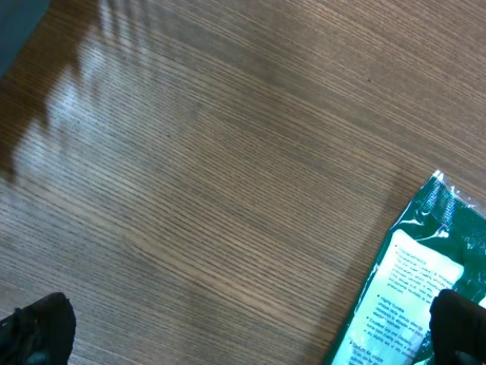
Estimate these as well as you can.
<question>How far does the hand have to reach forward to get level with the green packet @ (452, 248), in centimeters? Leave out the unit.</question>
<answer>11.8</answer>
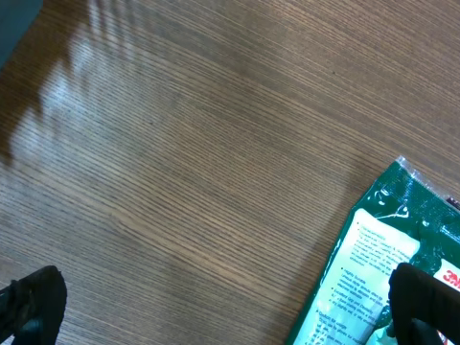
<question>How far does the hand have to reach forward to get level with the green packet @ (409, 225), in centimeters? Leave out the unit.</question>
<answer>11.8</answer>
